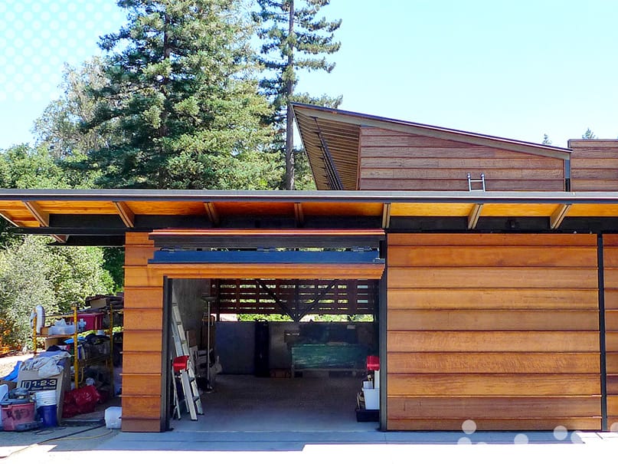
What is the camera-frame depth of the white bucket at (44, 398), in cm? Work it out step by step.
Edge pixels: (34, 399), (58, 396)
Physical size parallel to the image plane ≈ 32.0 cm
Apparent size = √((58 - 34)² + (399 - 396)²) = 24 px
Focal length ≈ 620 px
Distance from the camera = focal length × physical size / apparent size = 620 × 32.0 / 24 = 826.7 cm
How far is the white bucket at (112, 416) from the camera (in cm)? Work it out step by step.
Edge pixels: (113, 406), (113, 429)
Physical size parallel to the image plane ≈ 30.1 cm
Apparent size = 429 - 406 = 23 px
Distance from the camera = focal length × physical size / apparent size = 620 × 30.1 / 23 = 811.4 cm
